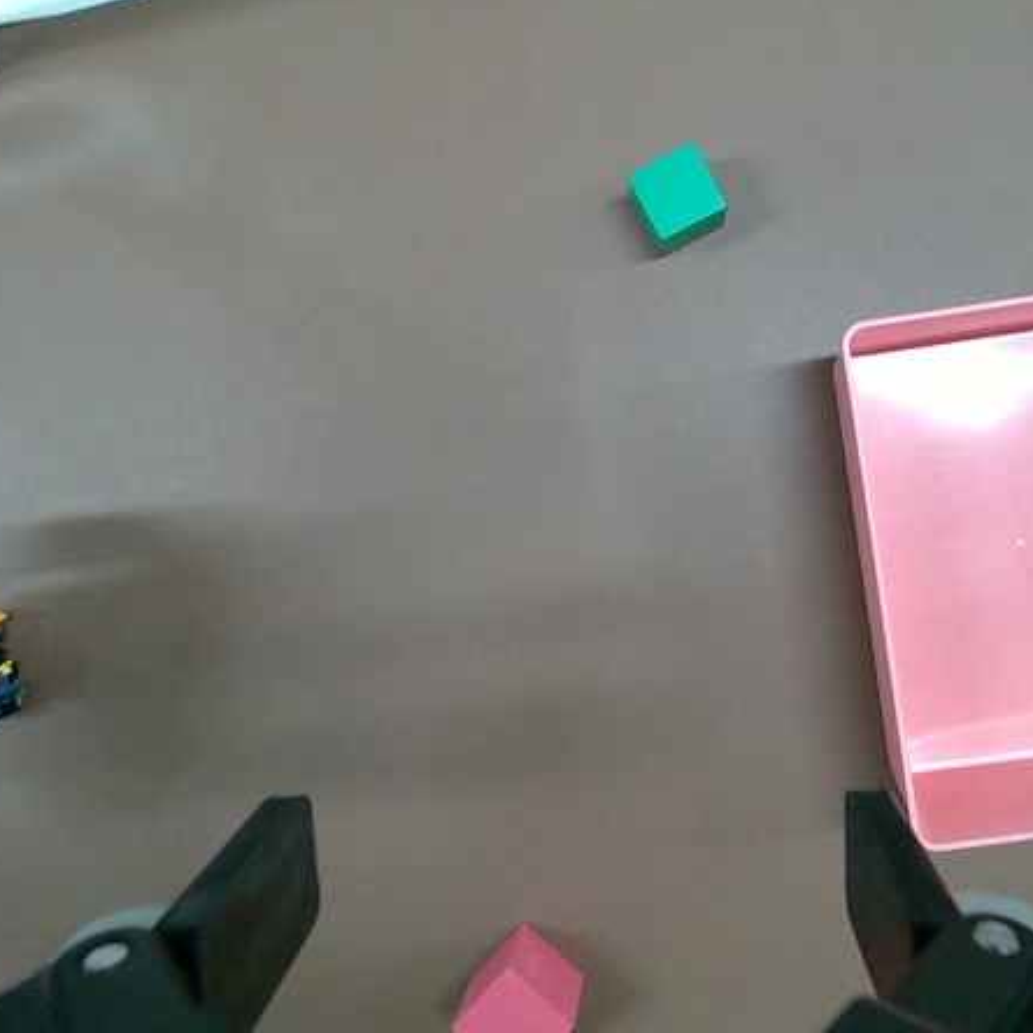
Quick one: the green cube at [678, 196] wider than 0.025 meters? Return a boolean.
Answer:
true
Is it left or right that the green cube at [678, 196] needs to move in order to be horizontally centred in the image?
Answer:
left
